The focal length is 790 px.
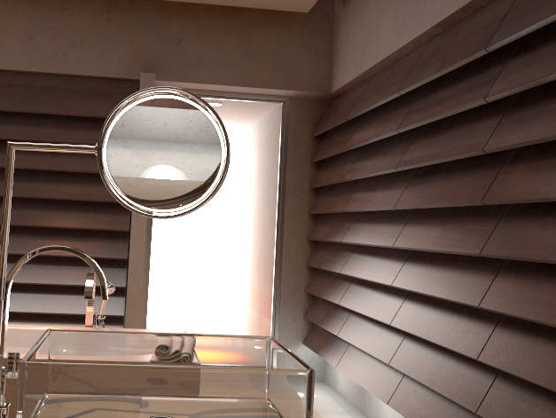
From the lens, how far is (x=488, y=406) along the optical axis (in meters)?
2.86

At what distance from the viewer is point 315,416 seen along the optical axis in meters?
4.40

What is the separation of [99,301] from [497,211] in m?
3.10

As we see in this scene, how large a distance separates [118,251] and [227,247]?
33.5 inches

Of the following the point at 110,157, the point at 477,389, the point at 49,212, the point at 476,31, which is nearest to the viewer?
the point at 110,157

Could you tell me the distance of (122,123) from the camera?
41.6 inches

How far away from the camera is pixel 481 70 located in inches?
126

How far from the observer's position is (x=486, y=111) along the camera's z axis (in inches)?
124

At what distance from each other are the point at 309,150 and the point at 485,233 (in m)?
2.96

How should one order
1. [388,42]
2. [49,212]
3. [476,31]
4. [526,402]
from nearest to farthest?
1. [526,402]
2. [476,31]
3. [388,42]
4. [49,212]

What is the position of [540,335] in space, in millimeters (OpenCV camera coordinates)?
(851, 407, 2627)

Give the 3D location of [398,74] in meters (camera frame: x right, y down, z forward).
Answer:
(0.64, -0.71, 4.17)

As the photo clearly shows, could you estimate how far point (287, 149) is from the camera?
5811 millimetres

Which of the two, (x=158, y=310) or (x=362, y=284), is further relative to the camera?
(x=158, y=310)

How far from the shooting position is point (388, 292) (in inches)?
164

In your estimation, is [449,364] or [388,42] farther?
[388,42]

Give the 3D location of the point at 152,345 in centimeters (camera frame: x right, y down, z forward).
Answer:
(-22, 24, 142)

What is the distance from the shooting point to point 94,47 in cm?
532

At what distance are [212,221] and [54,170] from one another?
3.89 ft

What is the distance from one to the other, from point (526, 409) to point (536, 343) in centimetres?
22

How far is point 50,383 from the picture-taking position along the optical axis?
3.49 ft

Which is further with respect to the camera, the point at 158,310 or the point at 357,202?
the point at 158,310

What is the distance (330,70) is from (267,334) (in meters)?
1.96
